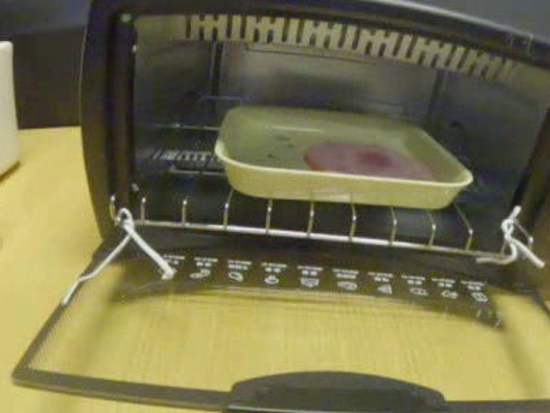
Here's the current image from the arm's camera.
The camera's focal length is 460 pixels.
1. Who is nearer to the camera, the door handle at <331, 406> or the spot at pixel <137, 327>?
the door handle at <331, 406>
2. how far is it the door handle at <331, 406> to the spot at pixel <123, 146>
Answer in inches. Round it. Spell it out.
eight inches
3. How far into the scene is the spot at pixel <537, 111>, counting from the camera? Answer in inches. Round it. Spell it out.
ten inches
